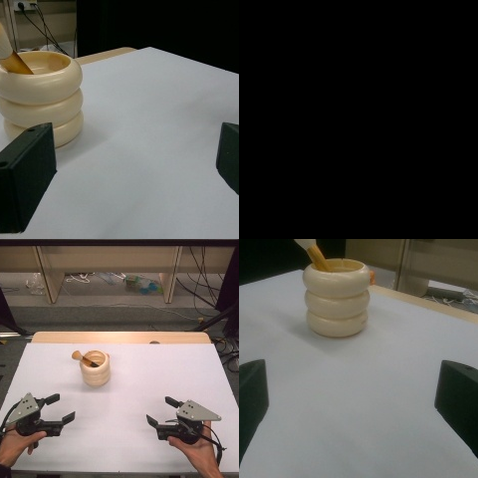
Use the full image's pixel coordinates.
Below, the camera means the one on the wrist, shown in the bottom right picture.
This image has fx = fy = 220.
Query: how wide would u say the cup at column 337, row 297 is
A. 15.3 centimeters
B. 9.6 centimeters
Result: B
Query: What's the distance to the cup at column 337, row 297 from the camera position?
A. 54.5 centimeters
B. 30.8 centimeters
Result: B
